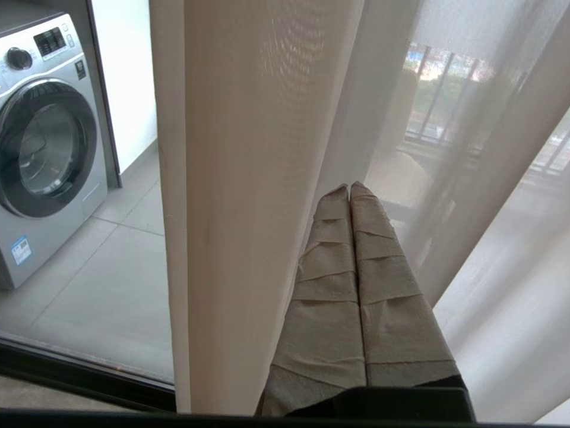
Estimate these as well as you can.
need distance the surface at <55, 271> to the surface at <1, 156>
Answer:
0.53 m
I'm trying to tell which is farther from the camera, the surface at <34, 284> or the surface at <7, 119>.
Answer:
The surface at <34, 284>
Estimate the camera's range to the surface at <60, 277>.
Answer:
1.52 m
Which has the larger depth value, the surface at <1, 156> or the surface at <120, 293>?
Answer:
The surface at <120, 293>
